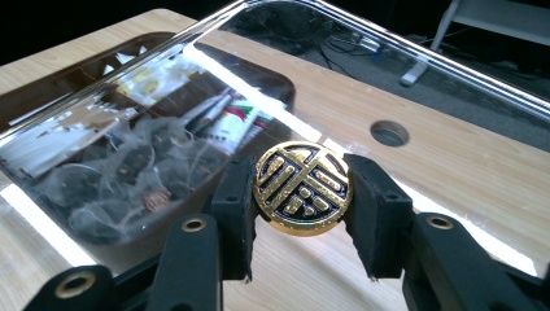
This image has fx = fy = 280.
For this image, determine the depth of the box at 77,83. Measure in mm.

342 mm.

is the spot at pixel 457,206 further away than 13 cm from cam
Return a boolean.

True

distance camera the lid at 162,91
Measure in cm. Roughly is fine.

33 cm.

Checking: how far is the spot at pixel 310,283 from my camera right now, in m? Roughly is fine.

0.24 m.

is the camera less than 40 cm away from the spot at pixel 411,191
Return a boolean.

True

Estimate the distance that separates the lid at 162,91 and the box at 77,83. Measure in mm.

112 mm.

